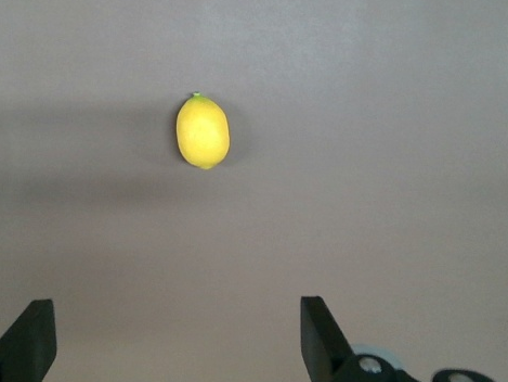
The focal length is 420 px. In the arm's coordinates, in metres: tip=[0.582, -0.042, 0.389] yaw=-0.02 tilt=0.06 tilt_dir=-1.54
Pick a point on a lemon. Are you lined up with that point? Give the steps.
Lemon: at (202, 122)
Where the gripper would land: (193, 150)
Error right in the image ≈ 0.010 m
Error up in the image ≈ 0.033 m
Image right, in the arm's axes = (cos(yaw), sin(yaw)) = (cos(-0.02), sin(-0.02)) = (1.000, -0.020)
Image up, in the arm's axes = (-sin(yaw), cos(yaw)) = (0.020, 1.000)
Move = error right × image right + error up × image up = 0.010 × (1.000, -0.020) + 0.033 × (0.020, 1.000) = (0.011, 0.033) m
New position = tip + move = (0.582, -0.042) + (0.011, 0.033) = (0.593, -0.009) m
Distance to move = √(0.011² + 0.033²) = 0.035 m
Lined up (within 0.02 m)? 0.035 ≥ 0.02, so no
